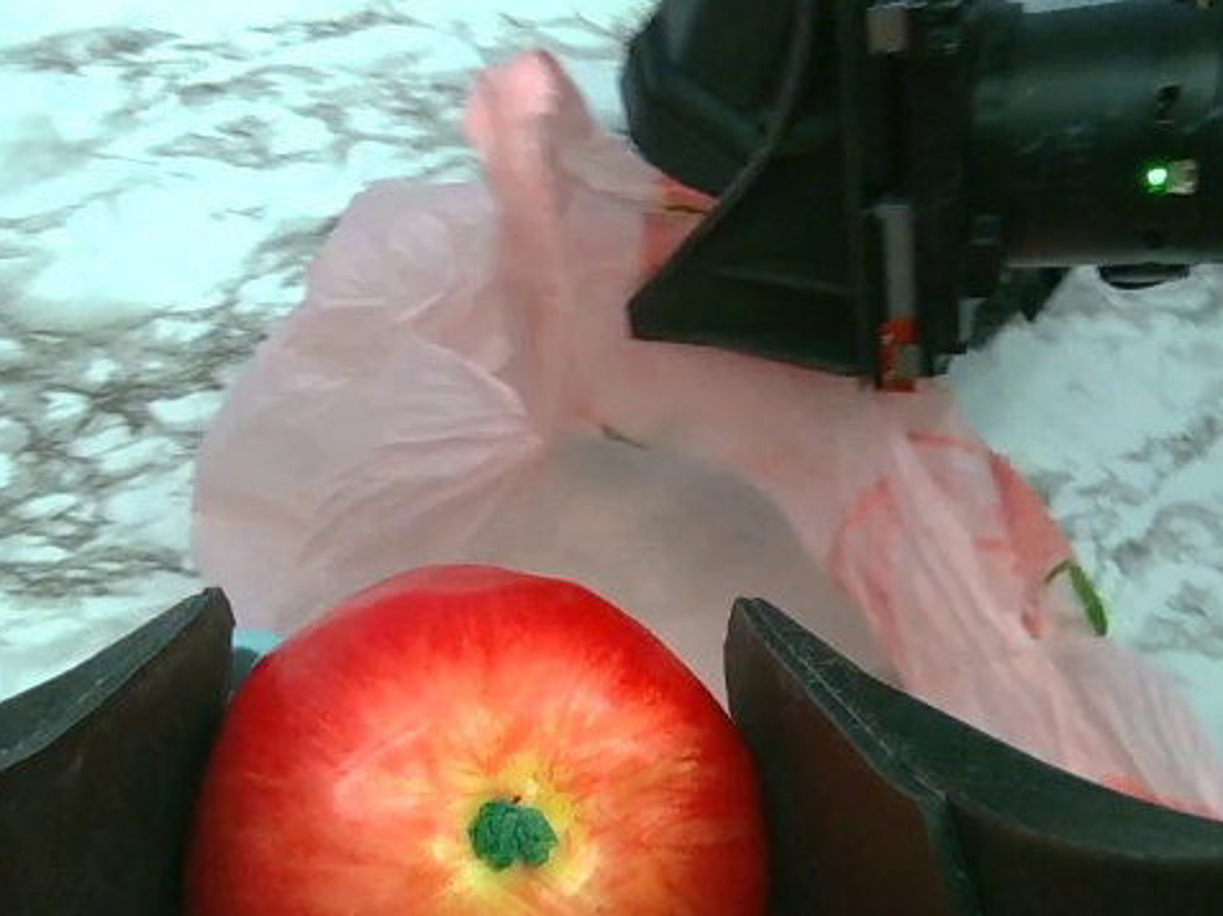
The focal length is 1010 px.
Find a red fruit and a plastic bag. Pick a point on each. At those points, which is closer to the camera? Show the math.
Red fruit: at (475, 855), depth: about 10.4 cm
Plastic bag: at (457, 406), depth: about 27.9 cm
Compare the depths: 10.4 < 27.9
Answer: red fruit
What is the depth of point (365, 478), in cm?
27.3
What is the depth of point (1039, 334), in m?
0.59
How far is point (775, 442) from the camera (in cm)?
28.3
